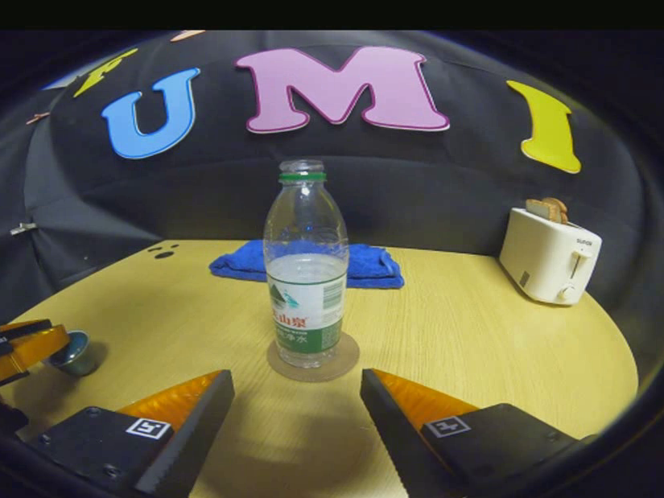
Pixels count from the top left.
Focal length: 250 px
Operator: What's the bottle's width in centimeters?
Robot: ~6.4 centimetres.
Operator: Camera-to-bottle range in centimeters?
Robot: ~18.0 centimetres.
